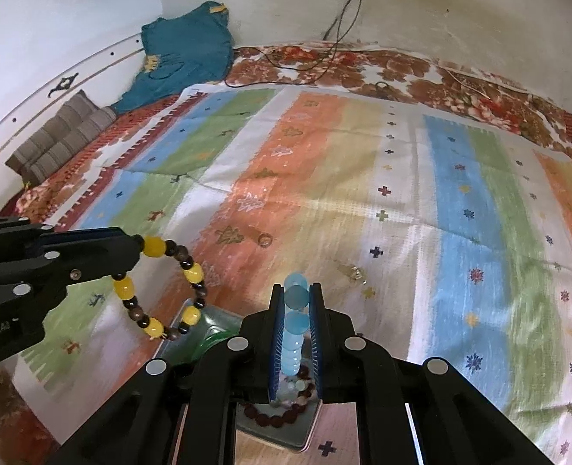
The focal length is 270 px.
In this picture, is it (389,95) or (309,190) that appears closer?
(309,190)

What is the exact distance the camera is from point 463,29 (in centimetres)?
52.7

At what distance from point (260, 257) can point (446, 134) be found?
18.99 inches

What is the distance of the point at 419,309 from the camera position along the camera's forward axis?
0.255 meters

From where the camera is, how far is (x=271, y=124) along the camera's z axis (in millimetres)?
522

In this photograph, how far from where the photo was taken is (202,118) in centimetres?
58.8

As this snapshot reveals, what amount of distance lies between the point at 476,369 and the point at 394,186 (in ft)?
0.934

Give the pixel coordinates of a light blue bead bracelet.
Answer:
(295, 324)

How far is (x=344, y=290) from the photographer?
28.6 centimetres

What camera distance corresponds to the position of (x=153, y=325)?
0.144 m

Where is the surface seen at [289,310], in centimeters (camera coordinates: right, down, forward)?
(0.1, 3.5, 11.6)

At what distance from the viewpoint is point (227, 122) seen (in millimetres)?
552

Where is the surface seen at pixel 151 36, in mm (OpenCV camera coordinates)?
(-594, -835, 800)

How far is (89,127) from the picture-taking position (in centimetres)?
61.1

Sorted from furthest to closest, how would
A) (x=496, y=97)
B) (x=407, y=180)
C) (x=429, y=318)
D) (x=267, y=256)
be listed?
1. (x=496, y=97)
2. (x=407, y=180)
3. (x=267, y=256)
4. (x=429, y=318)

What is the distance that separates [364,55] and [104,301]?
0.960m

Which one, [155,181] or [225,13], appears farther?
[225,13]

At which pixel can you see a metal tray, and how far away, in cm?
(276, 427), 19.4 cm

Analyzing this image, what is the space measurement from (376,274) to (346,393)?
9.61 inches
